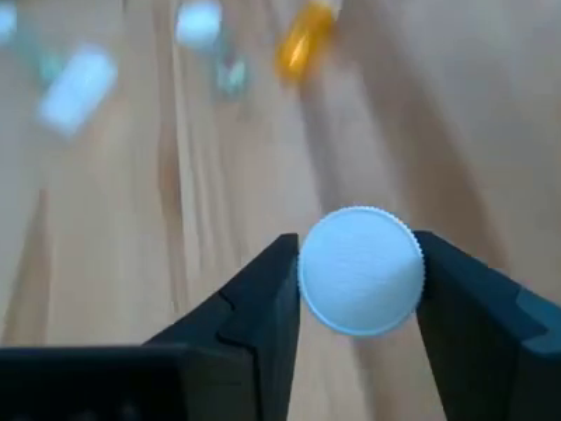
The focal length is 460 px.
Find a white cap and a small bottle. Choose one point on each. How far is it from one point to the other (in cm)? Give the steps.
White cap: pixel (359, 268), depth ≈ 9.2 cm
Small bottle: pixel (310, 32), depth ≈ 31.2 cm
Gap in the image plane ≈ 11.6 cm
Depth gap = 31.2 − 9.2 = 22.0 cm
Straight-line distance = √(gap in the image plane² + depth gap²) = √(11.6² + 22.0²) = 24.9 cm
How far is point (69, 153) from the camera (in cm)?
32.9
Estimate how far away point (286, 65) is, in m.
0.310
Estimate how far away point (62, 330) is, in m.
0.268
